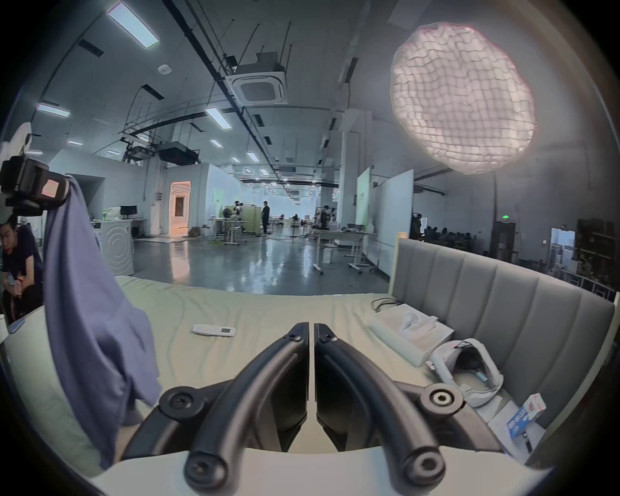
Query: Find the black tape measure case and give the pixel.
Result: I can't tell, because I don't see any black tape measure case.
Query: dist point 255,246 to point 357,148 (centimetres)? No need to be exact.
Result: 479 cm
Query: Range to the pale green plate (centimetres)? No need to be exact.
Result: The camera can't see the pale green plate from here.
